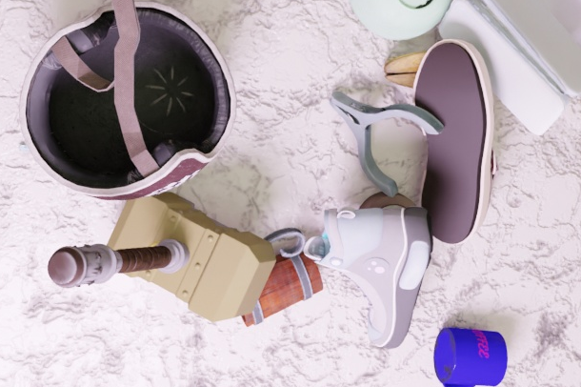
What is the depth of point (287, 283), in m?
1.127
